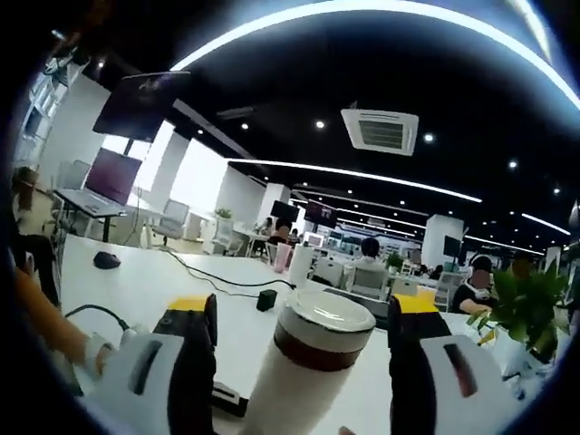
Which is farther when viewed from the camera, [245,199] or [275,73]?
[245,199]

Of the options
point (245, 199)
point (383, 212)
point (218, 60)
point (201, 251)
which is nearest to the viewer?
point (218, 60)

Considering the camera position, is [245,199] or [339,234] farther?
[245,199]

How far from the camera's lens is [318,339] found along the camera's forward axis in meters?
0.079

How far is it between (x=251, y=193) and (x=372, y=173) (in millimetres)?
4074

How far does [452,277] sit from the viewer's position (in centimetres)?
190.8

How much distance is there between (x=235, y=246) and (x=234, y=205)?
8.959 ft

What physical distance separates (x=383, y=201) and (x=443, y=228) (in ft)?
6.629

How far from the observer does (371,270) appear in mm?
2009

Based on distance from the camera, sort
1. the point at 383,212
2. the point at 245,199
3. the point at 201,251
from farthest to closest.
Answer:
the point at 245,199 → the point at 383,212 → the point at 201,251

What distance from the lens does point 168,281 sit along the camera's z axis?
1.471 ft

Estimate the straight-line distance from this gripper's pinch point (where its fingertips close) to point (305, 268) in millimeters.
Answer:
810

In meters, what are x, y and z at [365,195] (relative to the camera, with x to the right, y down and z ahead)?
(1.945, -0.469, 5.434)

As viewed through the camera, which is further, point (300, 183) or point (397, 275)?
point (300, 183)

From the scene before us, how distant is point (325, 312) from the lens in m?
0.095

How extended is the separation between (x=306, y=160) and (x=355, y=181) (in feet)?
4.599

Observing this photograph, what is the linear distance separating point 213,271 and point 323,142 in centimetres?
334.1

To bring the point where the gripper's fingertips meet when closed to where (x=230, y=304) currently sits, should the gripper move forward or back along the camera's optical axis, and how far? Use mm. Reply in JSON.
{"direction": "forward", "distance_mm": 361}

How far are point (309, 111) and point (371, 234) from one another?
4.028 meters

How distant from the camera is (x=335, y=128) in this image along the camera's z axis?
2.968 m

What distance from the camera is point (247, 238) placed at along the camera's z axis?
12.240 ft

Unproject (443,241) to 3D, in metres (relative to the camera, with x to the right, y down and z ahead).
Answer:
(3.908, 0.829, 4.090)

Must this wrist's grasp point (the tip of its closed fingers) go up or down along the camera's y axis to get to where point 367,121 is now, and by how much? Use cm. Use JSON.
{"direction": "up", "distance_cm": 120.4}

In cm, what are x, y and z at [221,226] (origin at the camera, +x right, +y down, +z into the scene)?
(-146.4, 28.0, 336.2)

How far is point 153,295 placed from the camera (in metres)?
0.334

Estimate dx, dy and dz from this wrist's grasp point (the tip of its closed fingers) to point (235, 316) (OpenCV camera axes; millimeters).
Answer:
(-181, 221, 297)

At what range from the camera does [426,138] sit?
2268 mm
